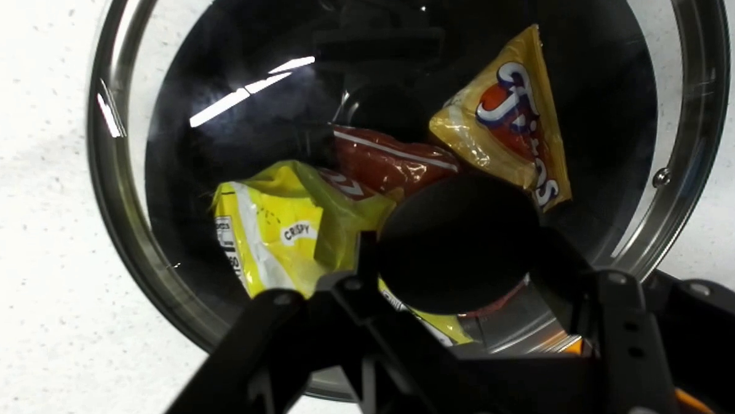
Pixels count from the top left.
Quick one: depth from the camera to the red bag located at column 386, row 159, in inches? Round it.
Estimated at 9 inches.

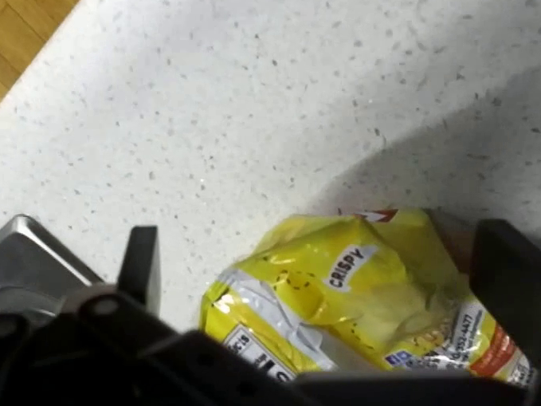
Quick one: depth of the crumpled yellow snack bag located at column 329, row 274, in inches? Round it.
Estimated at 8 inches.

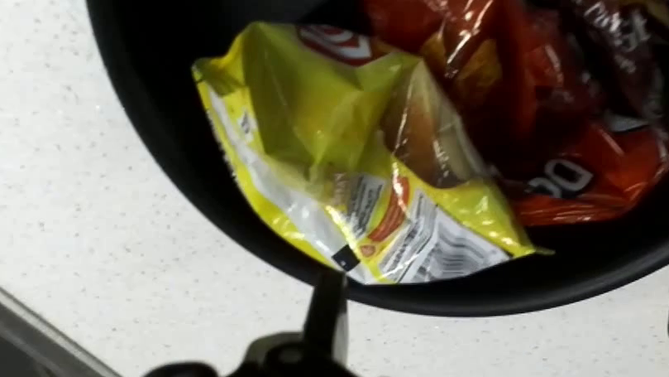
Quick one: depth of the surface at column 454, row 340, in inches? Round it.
Estimated at 15 inches.

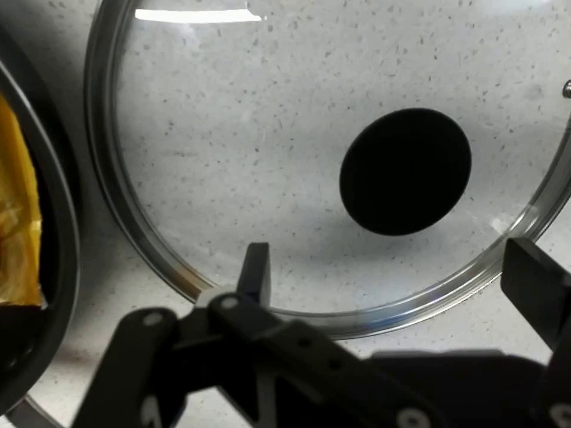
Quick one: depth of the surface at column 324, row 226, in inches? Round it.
Estimated at 11 inches.

